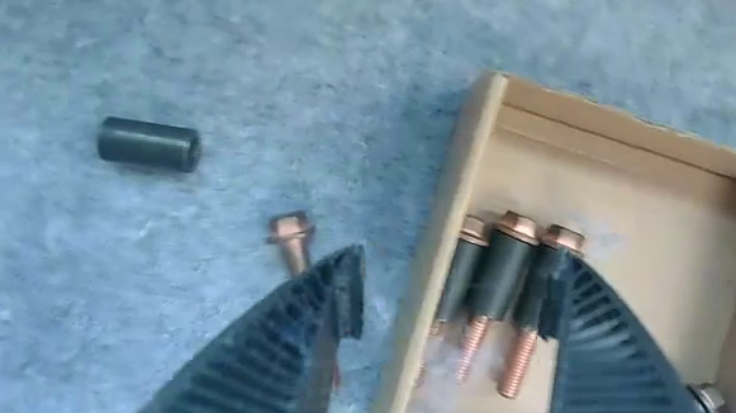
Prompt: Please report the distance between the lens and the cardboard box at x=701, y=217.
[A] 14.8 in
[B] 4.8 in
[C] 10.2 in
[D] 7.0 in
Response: C

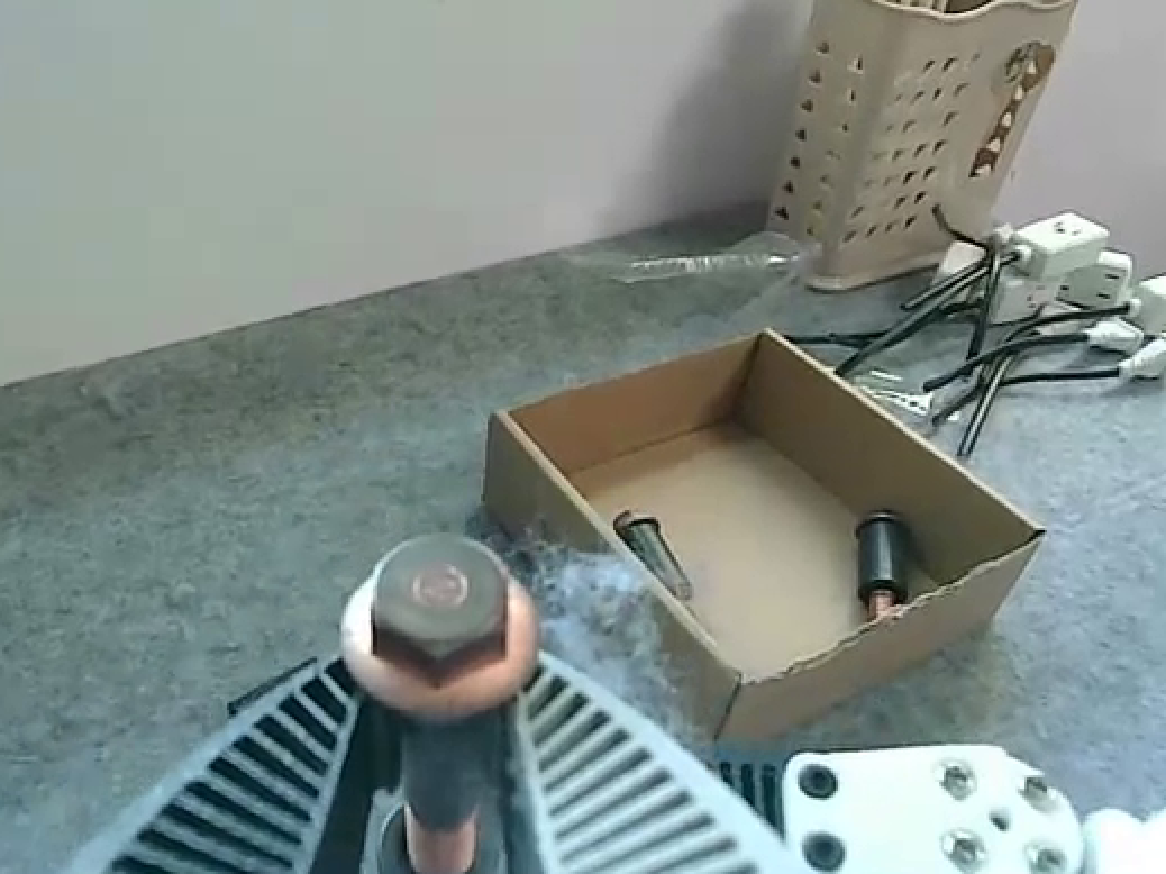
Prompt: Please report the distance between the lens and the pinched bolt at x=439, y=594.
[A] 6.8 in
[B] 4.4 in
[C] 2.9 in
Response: B

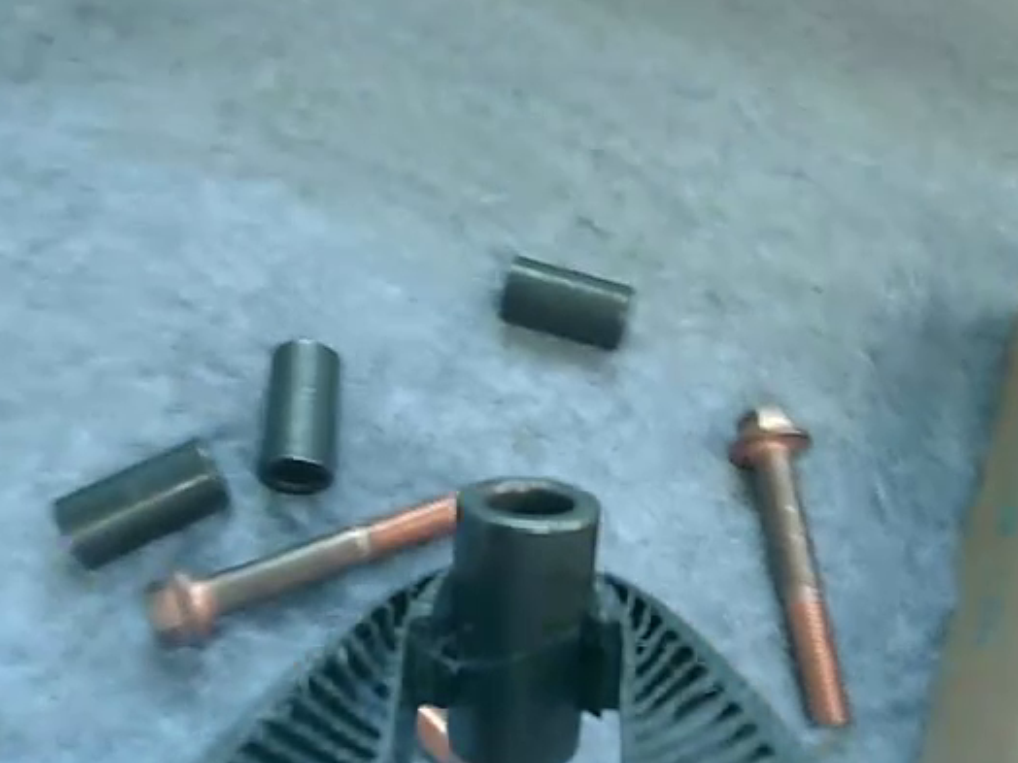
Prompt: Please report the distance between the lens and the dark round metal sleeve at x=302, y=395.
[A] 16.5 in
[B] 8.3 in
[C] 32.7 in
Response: B

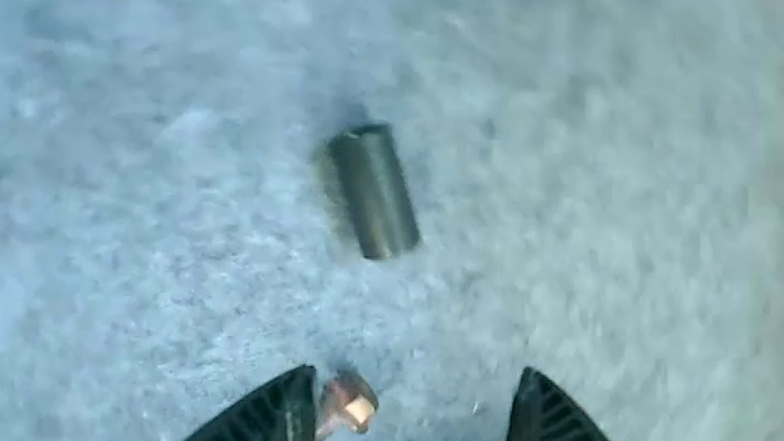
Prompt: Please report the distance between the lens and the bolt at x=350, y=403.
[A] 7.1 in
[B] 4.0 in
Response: A

